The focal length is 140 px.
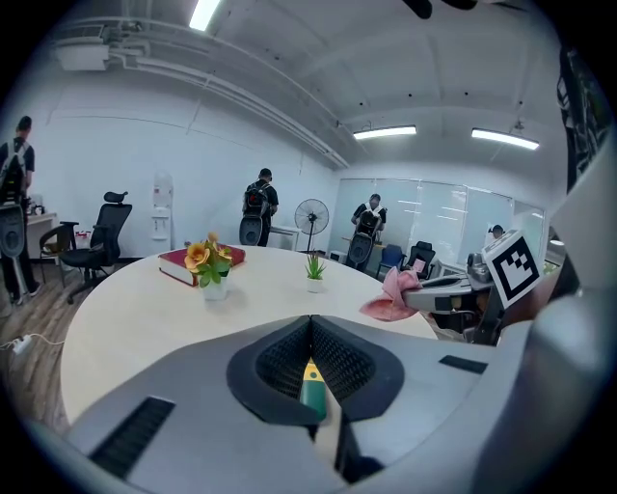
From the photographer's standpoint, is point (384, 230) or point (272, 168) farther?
point (384, 230)

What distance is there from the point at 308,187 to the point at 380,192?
6.333 feet

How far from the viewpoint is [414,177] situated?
2.990 metres

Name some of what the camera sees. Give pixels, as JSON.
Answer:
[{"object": "green handle", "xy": [313, 392]}]

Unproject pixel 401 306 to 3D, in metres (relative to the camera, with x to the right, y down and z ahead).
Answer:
(0.149, 0.096, 0.201)

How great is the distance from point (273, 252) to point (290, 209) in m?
2.845

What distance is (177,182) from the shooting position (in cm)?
175.6

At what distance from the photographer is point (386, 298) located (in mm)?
213

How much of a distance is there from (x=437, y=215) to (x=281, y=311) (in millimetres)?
3918

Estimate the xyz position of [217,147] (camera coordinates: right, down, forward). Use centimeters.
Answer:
(-159.4, -173.9, 204.5)

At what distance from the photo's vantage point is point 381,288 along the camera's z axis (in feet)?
1.845

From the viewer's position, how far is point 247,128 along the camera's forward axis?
2.312 metres

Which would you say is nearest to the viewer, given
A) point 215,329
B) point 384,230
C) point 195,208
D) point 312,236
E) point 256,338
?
point 256,338

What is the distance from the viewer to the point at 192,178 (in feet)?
6.242

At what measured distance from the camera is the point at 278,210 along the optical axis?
3264 millimetres

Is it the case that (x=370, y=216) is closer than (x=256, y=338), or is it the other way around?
(x=256, y=338)

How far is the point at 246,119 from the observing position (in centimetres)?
222.6

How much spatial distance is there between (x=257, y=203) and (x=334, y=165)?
137.74 inches
